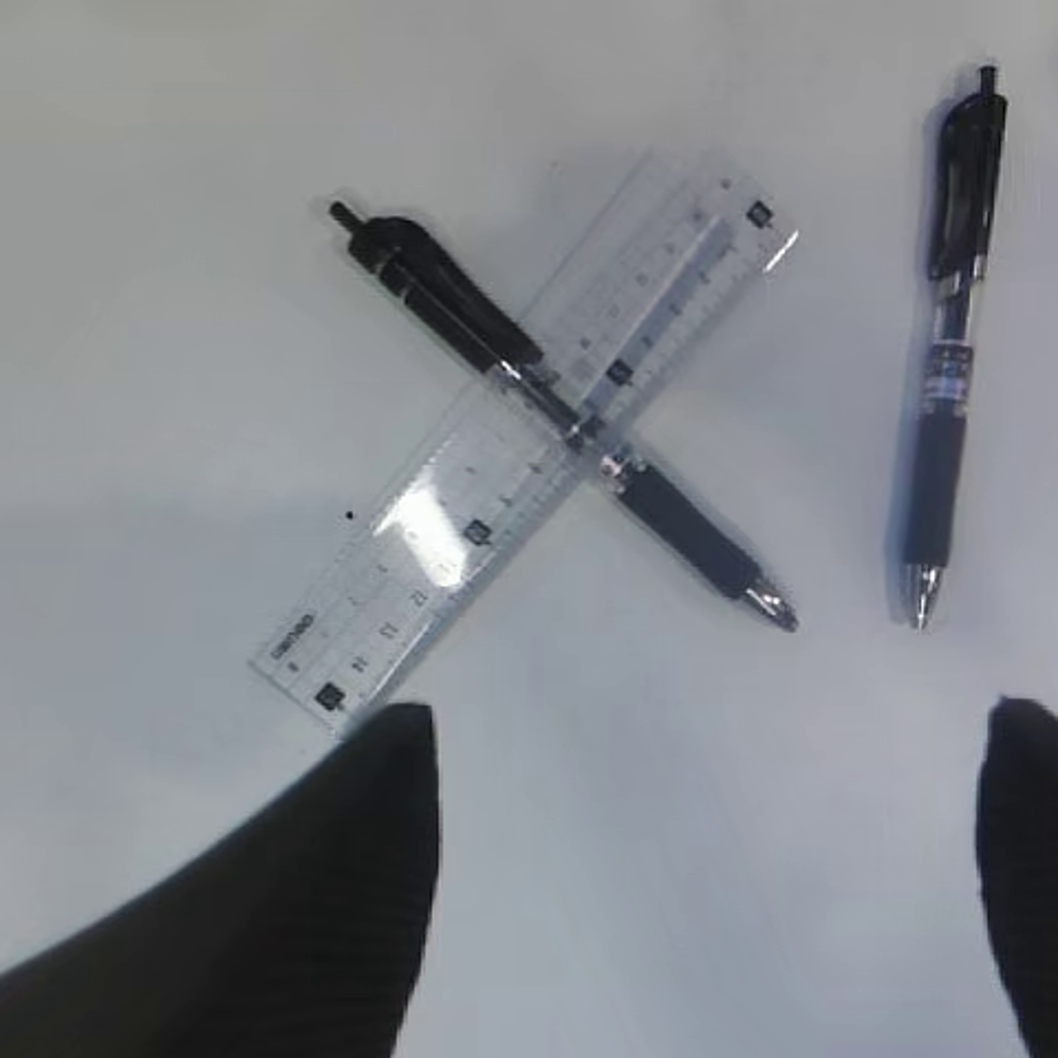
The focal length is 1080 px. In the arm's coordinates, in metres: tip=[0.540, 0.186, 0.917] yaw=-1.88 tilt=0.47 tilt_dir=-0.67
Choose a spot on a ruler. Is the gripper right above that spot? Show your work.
Ruler: at (459, 519)
Where the gripper would land: (595, 665)
Error right in the picture ≈ -0.033 m
Error up in the picture ≈ 0.035 m
Picture right, in the arm's axes = (cos(yaw), sin(yaw)) = (cos(-1.88), sin(-1.88)) = (-0.304, -0.953)
Picture up, in the arm's axes = (-sin(yaw), cos(yaw)) = (0.953, -0.304)
Move = error right × picture right + error up × picture up = -0.033 × (-0.304, -0.953) + 0.035 × (0.953, -0.304) = (0.043, 0.021) m
Goal = tip + move = (0.540, 0.186) + (0.043, 0.021) = (0.583, 0.207) m
Length of the move = √(0.043² + 0.021²) = 0.048 m
Lined up (within 0.02 m)? 0.048 ≥ 0.02, so no
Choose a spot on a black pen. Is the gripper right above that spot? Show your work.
Black pen: at (560, 406)
Where the gripper would land: (595, 665)
Error right in the picture ≈ -0.010 m
Error up in the picture ≈ 0.062 m
Picture right, in the arm's axes = (cos(yaw), sin(yaw)) = (cos(-1.88), sin(-1.88)) = (-0.304, -0.953)
Picture up, in the arm's axes = (-sin(yaw), cos(yaw)) = (0.953, -0.304)
Move = error right × picture right + error up × picture up = -0.010 × (-0.304, -0.953) + 0.062 × (0.953, -0.304) = (0.062, -0.009) m
Goal = tip + move = (0.540, 0.186) + (0.062, -0.009) = (0.602, 0.177) m
Length of the move = √(0.062² + (-0.009)²) = 0.063 m
Lined up (within 0.02 m)? 0.063 ≥ 0.02, so no
